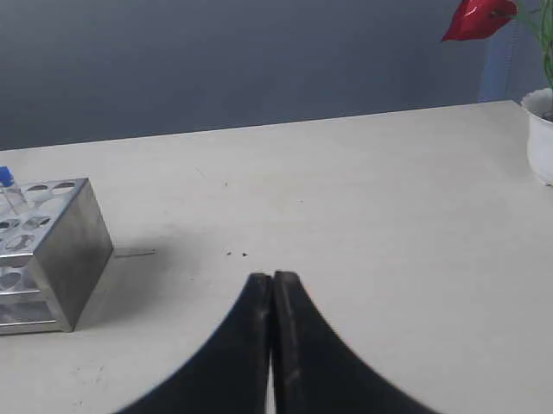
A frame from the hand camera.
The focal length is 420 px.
The white pot at pixel (542, 133) lies roughly 0.446 m from the fingertips.
